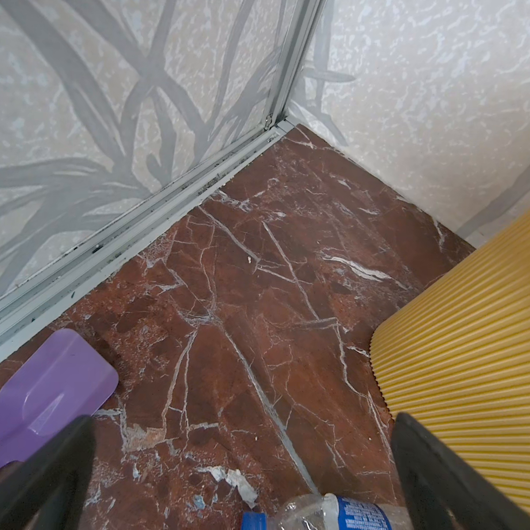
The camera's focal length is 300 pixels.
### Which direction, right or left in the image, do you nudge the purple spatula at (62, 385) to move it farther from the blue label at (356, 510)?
left

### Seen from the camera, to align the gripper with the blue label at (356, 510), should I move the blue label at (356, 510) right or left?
left

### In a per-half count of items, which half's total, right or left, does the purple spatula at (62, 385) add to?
left

